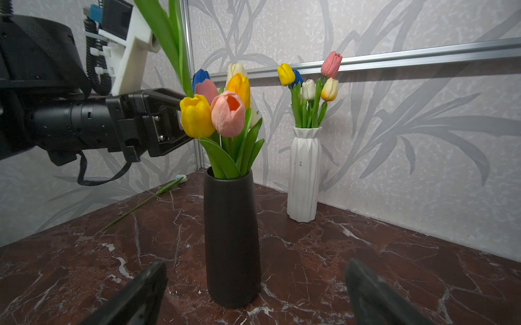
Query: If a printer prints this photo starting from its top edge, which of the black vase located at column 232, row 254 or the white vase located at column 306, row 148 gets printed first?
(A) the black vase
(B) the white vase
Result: (B)
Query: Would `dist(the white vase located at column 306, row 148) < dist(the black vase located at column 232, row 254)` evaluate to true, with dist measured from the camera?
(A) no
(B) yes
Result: (A)
